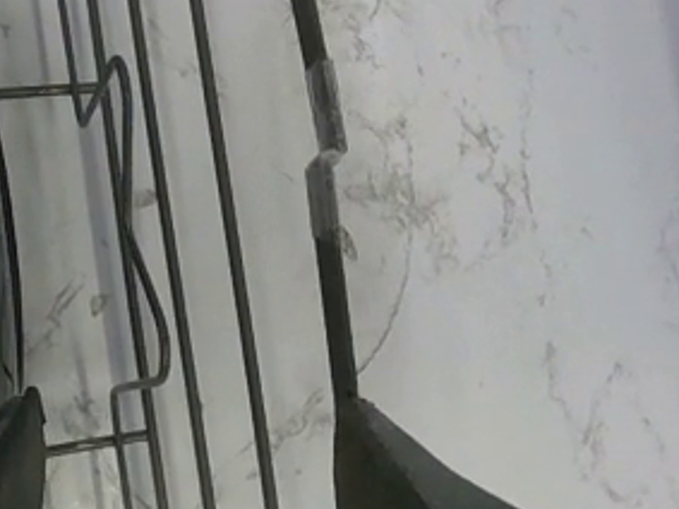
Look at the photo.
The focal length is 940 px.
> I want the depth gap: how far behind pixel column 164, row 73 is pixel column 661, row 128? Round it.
9 centimeters more distance.
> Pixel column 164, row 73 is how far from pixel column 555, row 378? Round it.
roughly 18 centimeters
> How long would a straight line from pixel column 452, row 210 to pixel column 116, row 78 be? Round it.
roughly 13 centimeters
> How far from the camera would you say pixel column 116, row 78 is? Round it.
Looks like 32 centimeters.
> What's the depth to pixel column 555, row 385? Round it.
Roughly 37 centimeters from the viewpoint.
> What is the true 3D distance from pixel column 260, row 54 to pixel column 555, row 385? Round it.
Looks like 17 centimeters.
